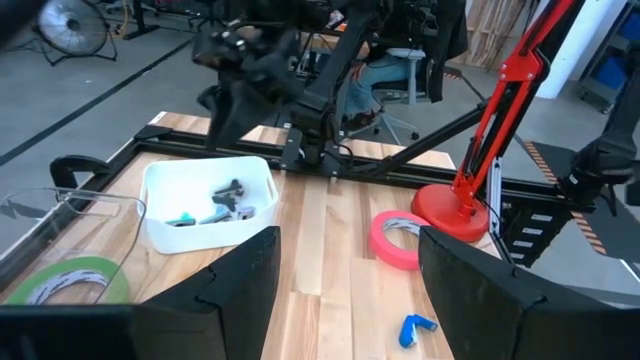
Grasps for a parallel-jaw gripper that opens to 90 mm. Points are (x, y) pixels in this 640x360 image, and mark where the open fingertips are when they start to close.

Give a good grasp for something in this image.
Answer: [[363, 228], [390, 237]]

